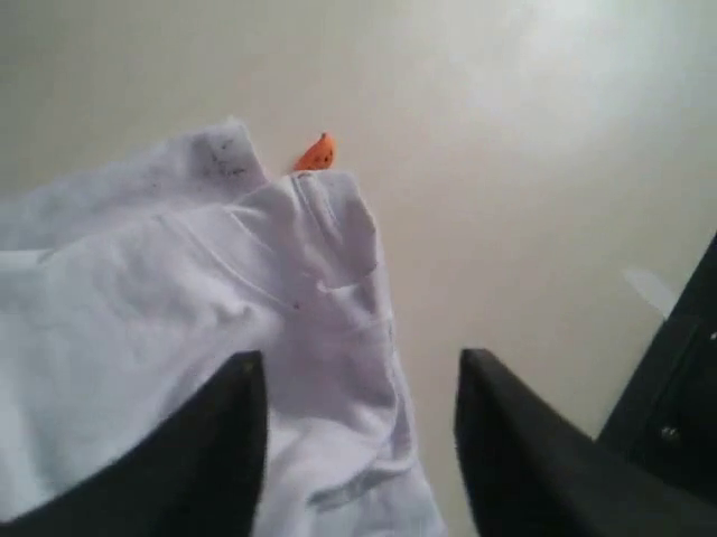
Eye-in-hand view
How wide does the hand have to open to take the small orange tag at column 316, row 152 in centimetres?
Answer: Approximately 1.5cm
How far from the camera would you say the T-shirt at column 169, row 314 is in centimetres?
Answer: Approximately 23.6cm
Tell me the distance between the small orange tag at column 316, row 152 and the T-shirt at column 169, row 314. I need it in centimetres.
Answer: Approximately 11.3cm
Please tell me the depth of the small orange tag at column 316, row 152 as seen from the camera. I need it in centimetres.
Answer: Approximately 29.2cm
